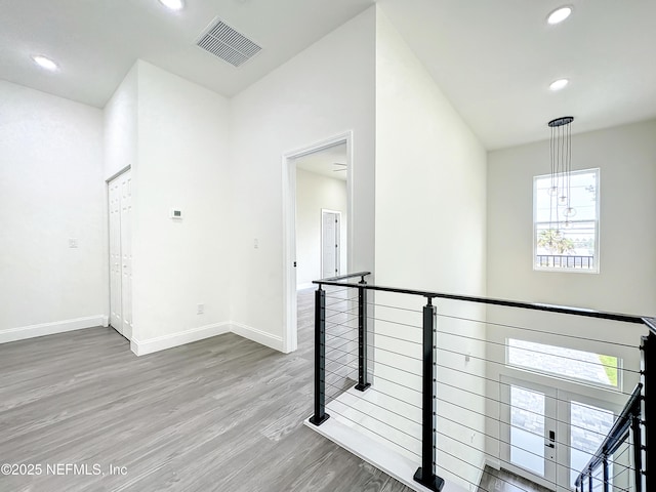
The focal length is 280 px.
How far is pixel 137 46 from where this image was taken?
2.85 meters

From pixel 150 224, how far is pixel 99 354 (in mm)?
1528

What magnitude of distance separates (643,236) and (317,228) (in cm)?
623

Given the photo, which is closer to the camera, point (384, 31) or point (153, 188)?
point (384, 31)

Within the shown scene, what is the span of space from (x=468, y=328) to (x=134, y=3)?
6.07 metres

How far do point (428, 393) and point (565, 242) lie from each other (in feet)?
17.6

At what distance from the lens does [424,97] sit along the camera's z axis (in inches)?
129

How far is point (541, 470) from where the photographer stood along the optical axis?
5008 millimetres

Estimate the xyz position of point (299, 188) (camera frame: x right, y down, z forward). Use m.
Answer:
(-0.72, -1.47, 7.10)

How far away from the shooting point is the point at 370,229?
239 centimetres

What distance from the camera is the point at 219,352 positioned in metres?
3.13

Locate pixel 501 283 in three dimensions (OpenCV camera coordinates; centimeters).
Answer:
(362, 78, 584)

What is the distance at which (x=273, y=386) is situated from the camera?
2.42m

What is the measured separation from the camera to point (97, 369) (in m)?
2.73

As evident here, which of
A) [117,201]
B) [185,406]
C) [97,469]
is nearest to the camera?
[97,469]

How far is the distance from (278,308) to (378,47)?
271cm

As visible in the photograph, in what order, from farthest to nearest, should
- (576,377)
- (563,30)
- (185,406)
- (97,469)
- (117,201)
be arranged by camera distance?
1. (576,377)
2. (117,201)
3. (563,30)
4. (185,406)
5. (97,469)

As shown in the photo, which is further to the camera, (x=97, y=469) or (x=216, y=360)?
(x=216, y=360)

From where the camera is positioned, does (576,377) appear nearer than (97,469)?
No

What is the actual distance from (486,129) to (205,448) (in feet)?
19.1

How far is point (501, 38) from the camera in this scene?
2.73m

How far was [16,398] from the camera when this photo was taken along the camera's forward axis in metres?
2.24

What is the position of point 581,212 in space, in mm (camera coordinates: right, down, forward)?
(4569, -600, 5039)
